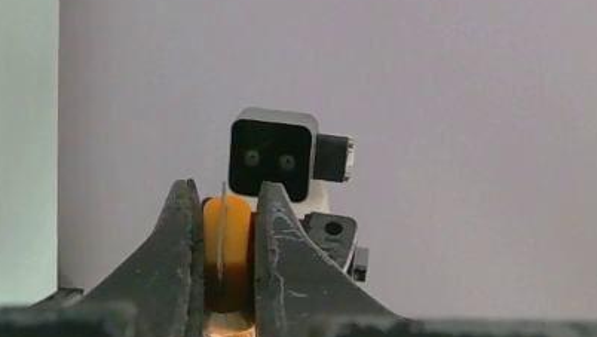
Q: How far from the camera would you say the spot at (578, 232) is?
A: about 29.1in
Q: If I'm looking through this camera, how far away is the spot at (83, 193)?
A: about 31.3in
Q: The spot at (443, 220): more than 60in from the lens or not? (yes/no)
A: no
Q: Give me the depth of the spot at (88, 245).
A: about 31.6in
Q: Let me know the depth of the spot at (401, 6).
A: about 29.2in
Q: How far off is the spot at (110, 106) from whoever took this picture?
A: about 30.8in
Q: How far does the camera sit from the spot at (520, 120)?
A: about 29.0in
